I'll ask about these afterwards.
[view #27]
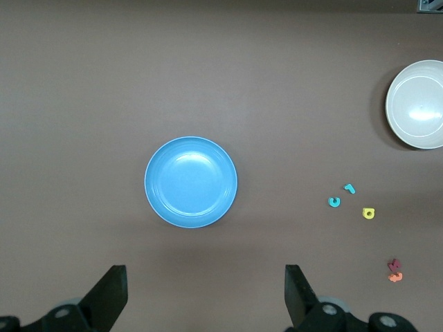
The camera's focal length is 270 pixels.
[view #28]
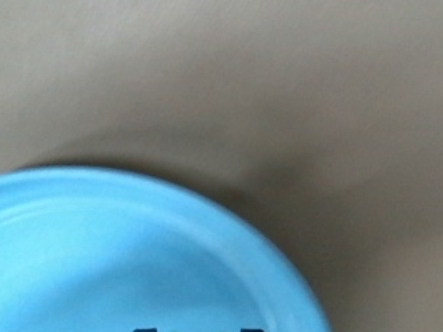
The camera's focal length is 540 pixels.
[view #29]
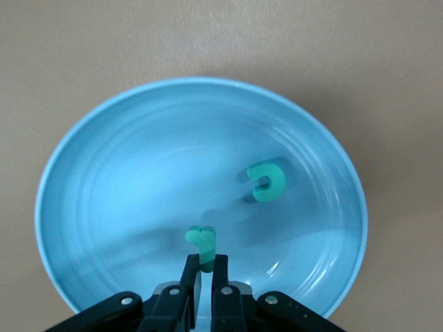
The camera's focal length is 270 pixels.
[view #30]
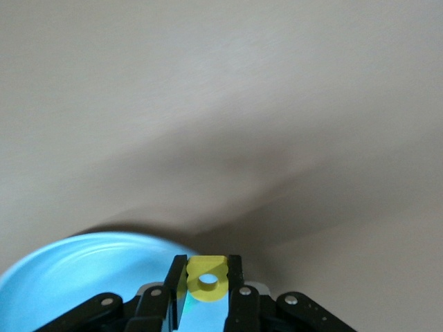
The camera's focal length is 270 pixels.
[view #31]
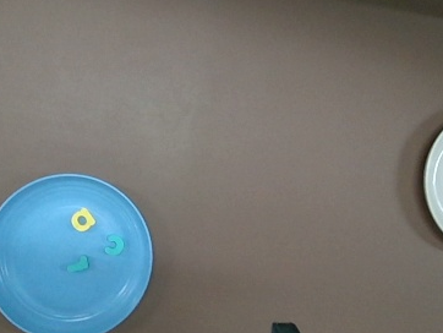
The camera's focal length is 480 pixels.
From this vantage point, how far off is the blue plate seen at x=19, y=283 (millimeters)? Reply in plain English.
I'd say 546 mm.
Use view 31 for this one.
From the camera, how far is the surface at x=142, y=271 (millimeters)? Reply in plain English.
568 mm or so.
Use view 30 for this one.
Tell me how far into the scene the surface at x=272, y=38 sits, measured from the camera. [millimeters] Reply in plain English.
Roughly 170 mm from the viewpoint.
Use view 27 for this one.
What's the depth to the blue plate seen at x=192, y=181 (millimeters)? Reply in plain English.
It's roughly 592 mm from the lens.
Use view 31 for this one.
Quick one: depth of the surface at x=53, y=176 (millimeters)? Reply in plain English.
Approximately 540 mm.
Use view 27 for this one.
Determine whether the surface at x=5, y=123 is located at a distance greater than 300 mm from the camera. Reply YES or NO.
YES.
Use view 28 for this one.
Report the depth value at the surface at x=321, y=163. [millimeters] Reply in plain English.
Maybe 208 mm.
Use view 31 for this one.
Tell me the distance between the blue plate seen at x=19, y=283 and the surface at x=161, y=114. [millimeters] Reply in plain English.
Just about 267 mm.
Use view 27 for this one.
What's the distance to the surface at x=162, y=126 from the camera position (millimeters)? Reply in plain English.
Roughly 591 mm.
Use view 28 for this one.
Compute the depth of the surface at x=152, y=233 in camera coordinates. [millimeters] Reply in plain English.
I'd say 203 mm.
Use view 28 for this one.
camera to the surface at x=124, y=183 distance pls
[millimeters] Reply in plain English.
The surface at x=124, y=183 sits about 184 mm away.
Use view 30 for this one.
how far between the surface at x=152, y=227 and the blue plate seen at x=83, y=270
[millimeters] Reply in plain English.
Somewhere around 58 mm.
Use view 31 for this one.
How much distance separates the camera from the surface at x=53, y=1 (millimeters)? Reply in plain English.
Looks like 562 mm.
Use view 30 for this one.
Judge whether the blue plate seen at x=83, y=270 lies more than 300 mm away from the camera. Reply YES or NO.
NO.
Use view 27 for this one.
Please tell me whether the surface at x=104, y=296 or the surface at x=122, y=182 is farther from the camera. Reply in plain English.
The surface at x=122, y=182 is the farther one.
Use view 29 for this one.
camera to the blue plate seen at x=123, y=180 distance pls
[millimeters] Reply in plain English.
The depth is 168 mm.
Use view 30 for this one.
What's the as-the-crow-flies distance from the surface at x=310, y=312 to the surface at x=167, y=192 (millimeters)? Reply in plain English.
About 120 mm, straight-line.
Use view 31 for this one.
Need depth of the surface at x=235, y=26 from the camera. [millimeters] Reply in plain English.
I'd say 614 mm.
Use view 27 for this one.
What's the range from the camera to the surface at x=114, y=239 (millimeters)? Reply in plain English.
597 mm from the camera.
